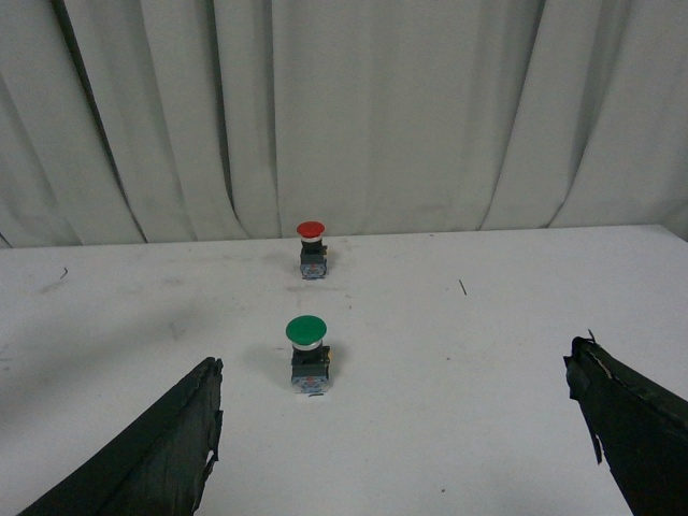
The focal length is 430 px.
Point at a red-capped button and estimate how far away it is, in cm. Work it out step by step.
Position in the image: (309, 230)
Endpoints: (297, 230), (324, 230)
Apparent size = 324 − 297 = 27 px
Actual size ≈ 3.6 cm
Depth = focal length × actual size / apparent size = 430 × 3.6 / 27 = 57.3 cm
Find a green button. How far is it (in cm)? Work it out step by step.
Position in the image: (306, 330)
Endpoints: (288, 337), (323, 322)
Apparent size = √((323 − 288)² + (337 − 322)²) = 38 px
Actual size ≈ 3.5 cm
Depth = focal length × actual size / apparent size = 430 × 3.5 / 38 = 39.6 cm
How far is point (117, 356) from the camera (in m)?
0.485
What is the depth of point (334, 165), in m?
0.630
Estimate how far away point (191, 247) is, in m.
0.697
